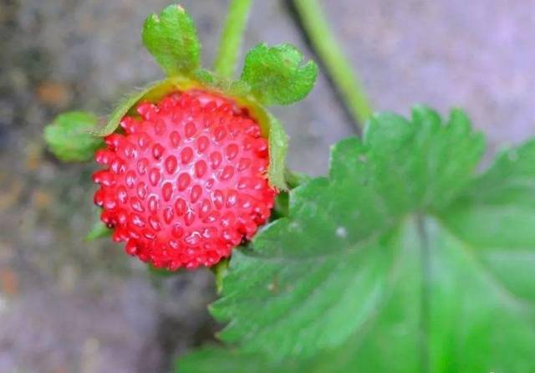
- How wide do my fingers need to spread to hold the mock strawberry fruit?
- Best guess: 0.012 m.
